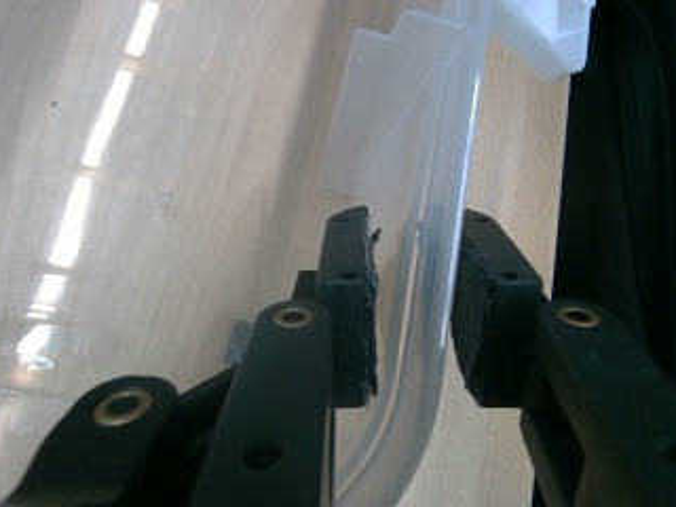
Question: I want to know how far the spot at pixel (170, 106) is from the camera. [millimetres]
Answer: 179 millimetres, roughly.

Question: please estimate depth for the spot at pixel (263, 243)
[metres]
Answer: Around 0.174 metres.

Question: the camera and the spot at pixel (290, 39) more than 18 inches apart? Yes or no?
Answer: No

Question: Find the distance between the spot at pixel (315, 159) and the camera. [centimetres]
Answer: About 18.3 centimetres.

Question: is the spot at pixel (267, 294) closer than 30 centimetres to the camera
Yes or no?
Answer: Yes

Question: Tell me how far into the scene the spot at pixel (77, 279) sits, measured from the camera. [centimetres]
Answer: That's 16.3 centimetres.

